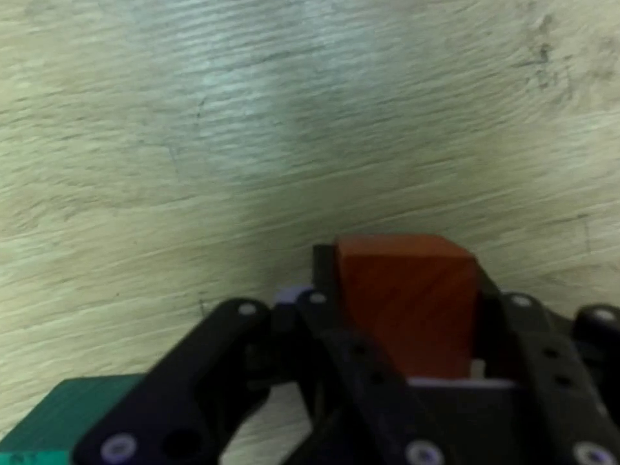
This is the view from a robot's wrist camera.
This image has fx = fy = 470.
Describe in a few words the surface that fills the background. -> A light wood-grain surface
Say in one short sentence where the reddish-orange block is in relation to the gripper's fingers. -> The reddish-orange block is between the gripper's black fingers.
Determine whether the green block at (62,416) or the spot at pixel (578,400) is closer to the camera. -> spot at pixel (578,400)
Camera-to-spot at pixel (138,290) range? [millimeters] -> 185
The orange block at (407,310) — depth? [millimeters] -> 140
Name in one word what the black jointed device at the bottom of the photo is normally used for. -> Gripping
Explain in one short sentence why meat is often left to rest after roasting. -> Resting lets the juices settle back through the meat so that it stays moist when cut.
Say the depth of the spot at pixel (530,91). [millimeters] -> 181
